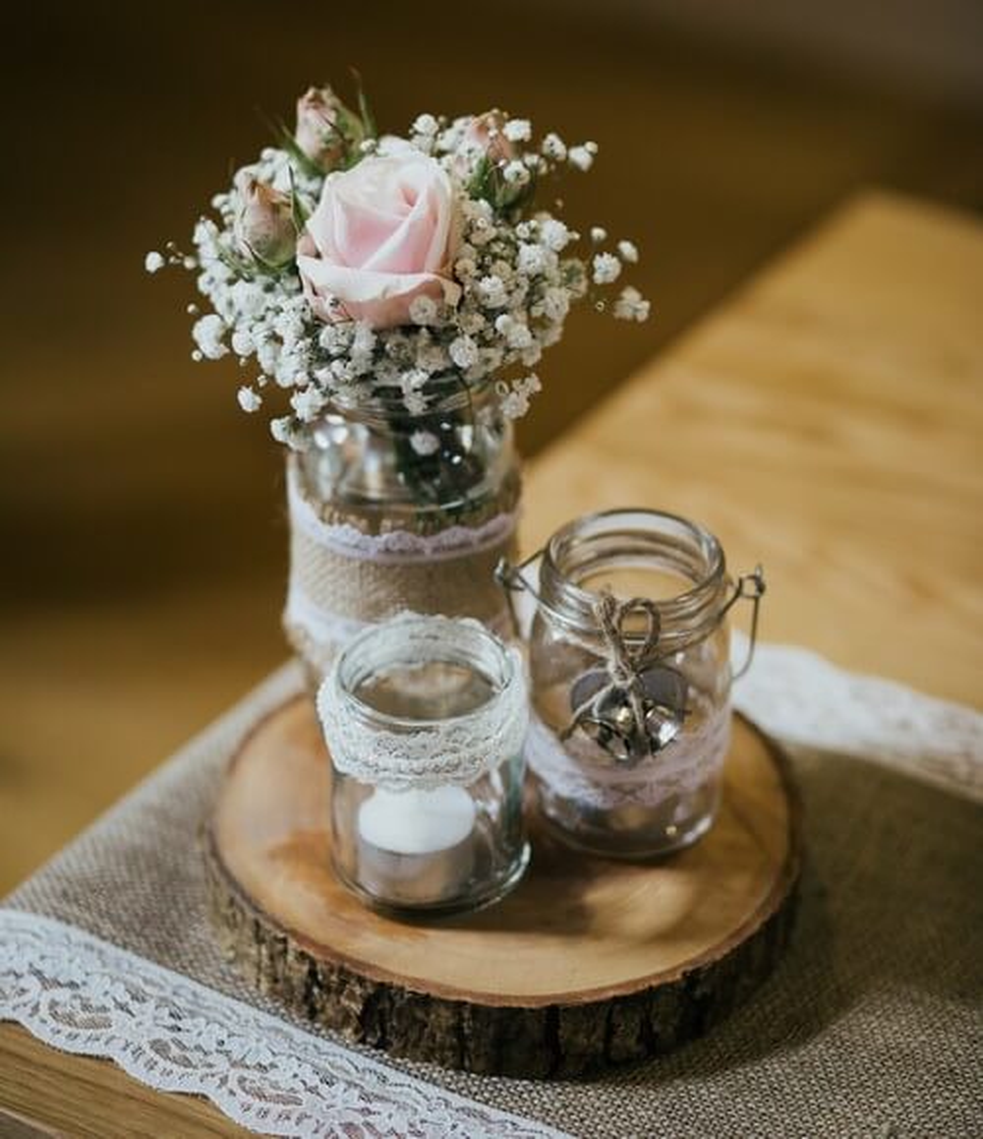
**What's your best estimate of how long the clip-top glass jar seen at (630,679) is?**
Approx. 11.6 cm.

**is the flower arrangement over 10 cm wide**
Yep.

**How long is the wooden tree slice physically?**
Approx. 19.0 cm.

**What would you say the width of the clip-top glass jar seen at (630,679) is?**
Approx. 7.1 cm.

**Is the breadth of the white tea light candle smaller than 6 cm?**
Yep.

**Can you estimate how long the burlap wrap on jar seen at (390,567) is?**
Approx. 7.8 cm.

